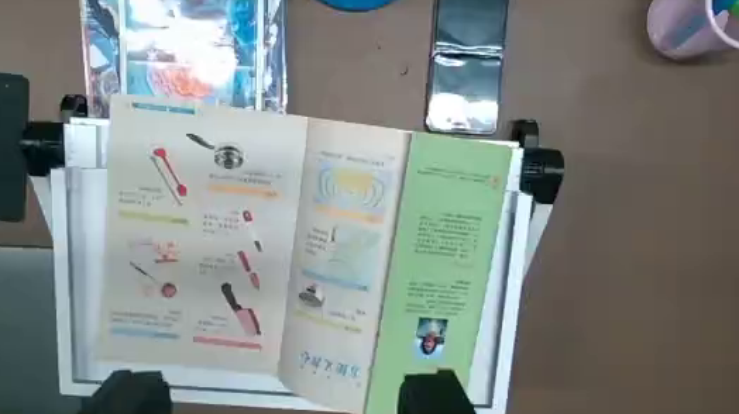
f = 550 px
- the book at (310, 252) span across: 32.6 cm
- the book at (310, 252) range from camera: 46.2 cm
